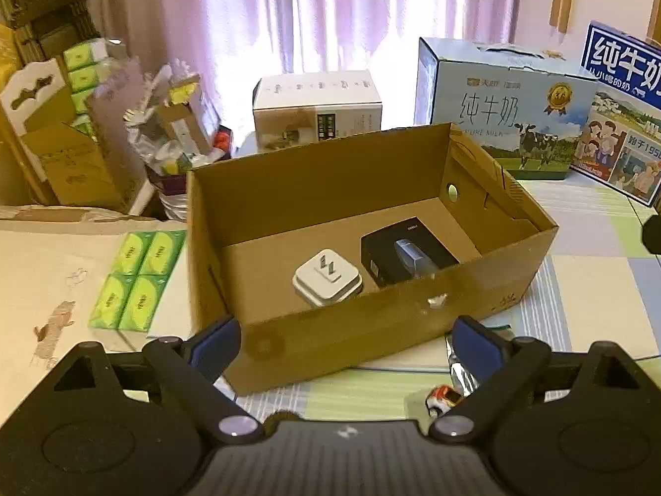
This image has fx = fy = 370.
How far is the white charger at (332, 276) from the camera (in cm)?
41.0
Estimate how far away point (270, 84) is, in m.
0.52
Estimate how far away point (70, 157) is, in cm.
81.9
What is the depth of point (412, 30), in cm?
124.7
